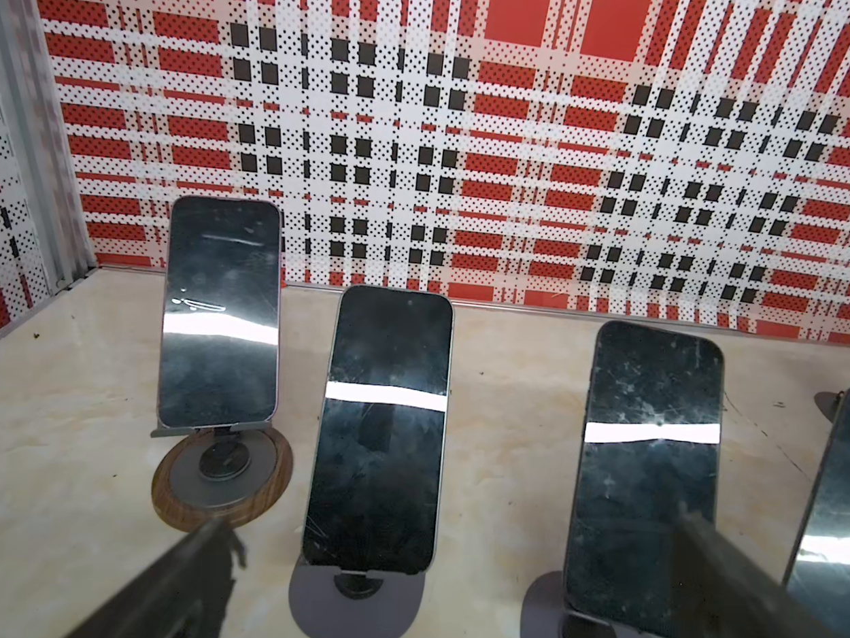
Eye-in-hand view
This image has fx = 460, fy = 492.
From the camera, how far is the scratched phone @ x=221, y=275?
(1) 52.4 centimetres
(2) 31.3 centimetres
2
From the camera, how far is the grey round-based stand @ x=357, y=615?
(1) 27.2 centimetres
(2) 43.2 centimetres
1
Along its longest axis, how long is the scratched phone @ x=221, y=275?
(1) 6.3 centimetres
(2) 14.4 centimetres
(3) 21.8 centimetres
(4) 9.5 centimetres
2
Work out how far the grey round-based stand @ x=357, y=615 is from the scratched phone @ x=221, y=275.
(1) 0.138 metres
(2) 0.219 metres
2
